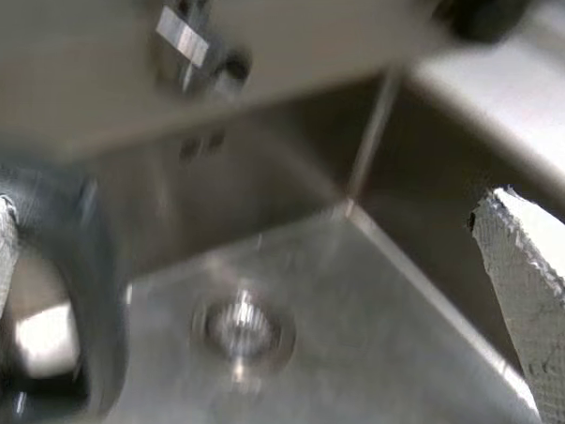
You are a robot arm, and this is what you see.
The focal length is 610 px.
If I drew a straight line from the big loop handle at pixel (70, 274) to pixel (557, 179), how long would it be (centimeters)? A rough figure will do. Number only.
52
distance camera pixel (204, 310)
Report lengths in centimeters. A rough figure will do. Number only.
69
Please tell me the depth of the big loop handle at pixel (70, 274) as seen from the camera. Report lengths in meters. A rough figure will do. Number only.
0.18
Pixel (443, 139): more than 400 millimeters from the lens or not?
Yes.
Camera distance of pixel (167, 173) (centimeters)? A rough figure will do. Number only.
61
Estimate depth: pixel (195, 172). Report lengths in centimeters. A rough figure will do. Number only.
63
